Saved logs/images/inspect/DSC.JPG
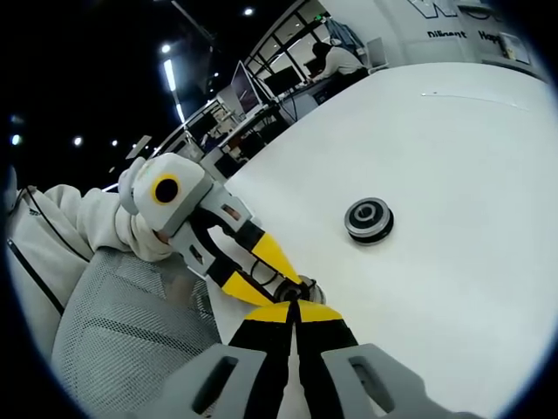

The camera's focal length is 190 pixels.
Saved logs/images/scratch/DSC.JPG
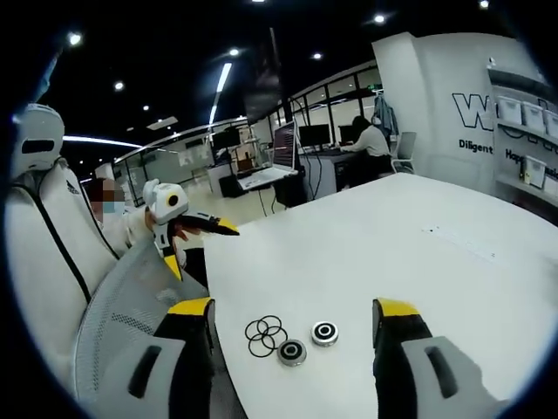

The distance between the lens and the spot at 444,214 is 477 millimeters.
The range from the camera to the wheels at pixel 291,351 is 208 millimeters.
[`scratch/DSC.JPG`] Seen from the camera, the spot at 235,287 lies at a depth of 377 millimeters.
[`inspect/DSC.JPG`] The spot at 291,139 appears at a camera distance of 503 millimeters.
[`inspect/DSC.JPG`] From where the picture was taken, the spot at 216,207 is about 168 millimeters away.
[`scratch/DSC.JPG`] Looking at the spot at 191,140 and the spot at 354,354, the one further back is the spot at 191,140.
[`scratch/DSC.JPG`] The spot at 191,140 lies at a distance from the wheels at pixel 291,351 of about 6153 millimeters.
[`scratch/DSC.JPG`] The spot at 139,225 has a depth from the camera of 293 millimeters.
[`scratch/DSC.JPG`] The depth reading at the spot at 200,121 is 4767 millimeters.
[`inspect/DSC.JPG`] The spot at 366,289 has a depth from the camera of 122 millimeters.
